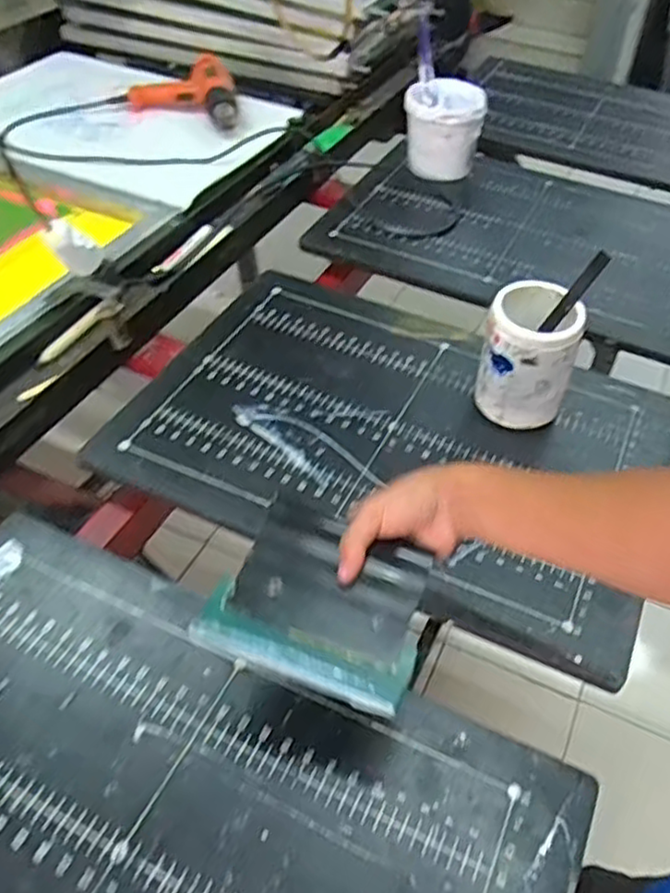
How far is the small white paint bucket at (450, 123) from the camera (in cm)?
117.4
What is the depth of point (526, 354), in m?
0.734
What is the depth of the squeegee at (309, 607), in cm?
54.2
